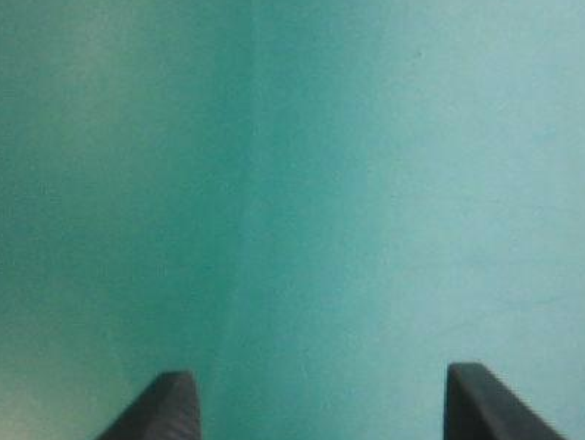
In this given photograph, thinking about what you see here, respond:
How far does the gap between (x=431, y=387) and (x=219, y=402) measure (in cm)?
8.7

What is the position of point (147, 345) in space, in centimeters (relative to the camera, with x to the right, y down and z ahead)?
(-6.0, 5.2, 30.5)

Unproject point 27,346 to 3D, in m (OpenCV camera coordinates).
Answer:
(-0.109, 0.052, 0.305)

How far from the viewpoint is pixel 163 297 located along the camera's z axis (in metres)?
0.311

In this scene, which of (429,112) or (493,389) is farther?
(429,112)

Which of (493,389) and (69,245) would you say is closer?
(493,389)

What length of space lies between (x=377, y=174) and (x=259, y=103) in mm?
64

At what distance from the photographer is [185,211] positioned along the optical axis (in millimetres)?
323

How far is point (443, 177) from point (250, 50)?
109 millimetres

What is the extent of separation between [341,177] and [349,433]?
0.364 ft

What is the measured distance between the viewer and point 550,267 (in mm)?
313

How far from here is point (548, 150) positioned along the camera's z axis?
32.9 cm

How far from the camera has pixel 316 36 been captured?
34.9 centimetres

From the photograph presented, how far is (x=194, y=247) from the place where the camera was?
0.317m

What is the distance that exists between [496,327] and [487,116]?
9.8cm

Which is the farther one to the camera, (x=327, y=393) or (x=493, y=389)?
(x=327, y=393)

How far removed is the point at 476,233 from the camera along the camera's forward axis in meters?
0.318

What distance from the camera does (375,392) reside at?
298 mm

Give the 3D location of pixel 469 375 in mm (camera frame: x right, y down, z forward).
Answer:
(27, 24, 109)

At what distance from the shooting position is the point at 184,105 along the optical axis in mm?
338
